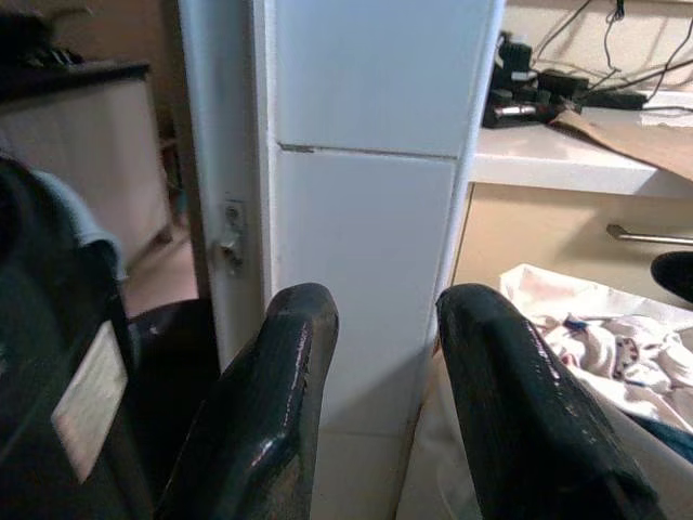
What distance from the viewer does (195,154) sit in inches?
10.89

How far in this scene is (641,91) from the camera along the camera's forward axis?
0.912 metres

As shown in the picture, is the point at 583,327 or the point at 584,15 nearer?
the point at 583,327

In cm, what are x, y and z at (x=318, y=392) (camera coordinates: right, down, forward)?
(-0.5, 2.3, 8.0)

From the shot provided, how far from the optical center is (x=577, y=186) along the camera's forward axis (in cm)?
52.5

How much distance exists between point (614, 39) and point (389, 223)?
2.881 feet

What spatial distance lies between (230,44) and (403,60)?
99 mm

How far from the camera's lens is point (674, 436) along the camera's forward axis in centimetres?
24.7

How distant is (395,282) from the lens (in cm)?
33.1

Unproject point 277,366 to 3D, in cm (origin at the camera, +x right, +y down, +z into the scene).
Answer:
(-1.1, 1.5, 6.6)

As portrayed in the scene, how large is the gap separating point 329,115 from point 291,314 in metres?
0.216

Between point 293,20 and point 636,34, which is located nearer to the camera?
point 293,20

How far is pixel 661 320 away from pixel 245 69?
508 mm

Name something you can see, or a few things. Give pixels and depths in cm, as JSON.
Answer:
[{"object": "drawer handle", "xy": [650, 237], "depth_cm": 54.5}]

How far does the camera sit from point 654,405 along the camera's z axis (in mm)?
339

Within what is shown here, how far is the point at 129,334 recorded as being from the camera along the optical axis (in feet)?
0.883

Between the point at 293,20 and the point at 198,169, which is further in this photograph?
the point at 198,169

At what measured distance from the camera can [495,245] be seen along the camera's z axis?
1.886 ft
